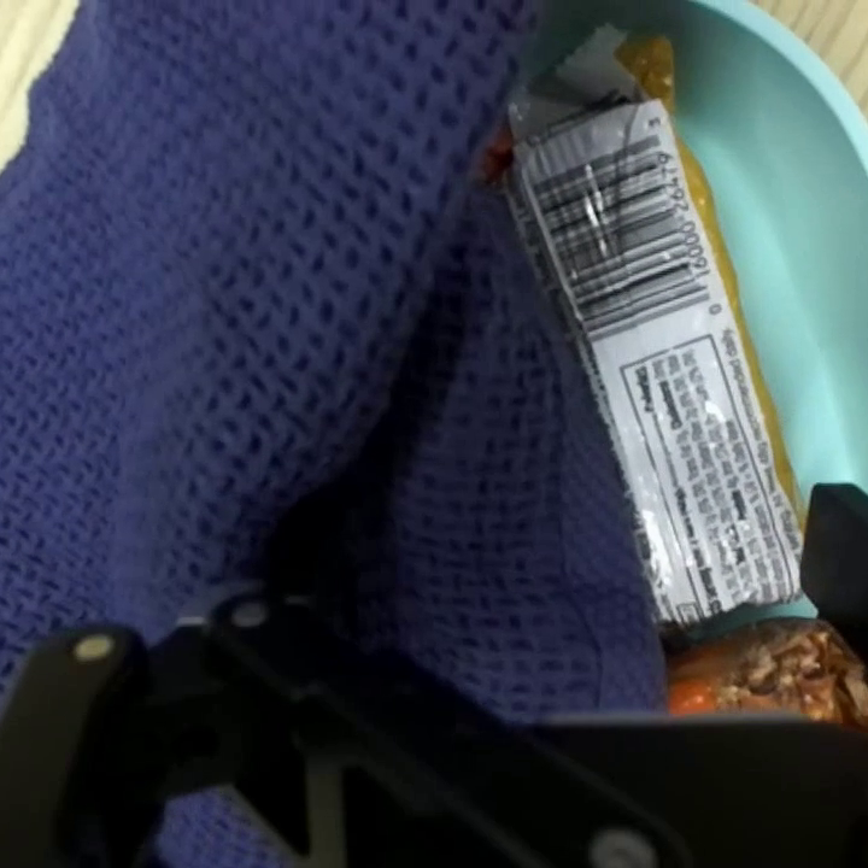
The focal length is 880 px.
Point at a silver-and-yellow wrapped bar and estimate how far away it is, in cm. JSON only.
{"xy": [673, 398], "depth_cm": 16.7}
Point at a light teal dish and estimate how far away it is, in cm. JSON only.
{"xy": [866, 241], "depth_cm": 16.7}
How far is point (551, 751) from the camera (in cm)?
8.1
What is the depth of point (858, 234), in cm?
16.9
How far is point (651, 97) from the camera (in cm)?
16.1
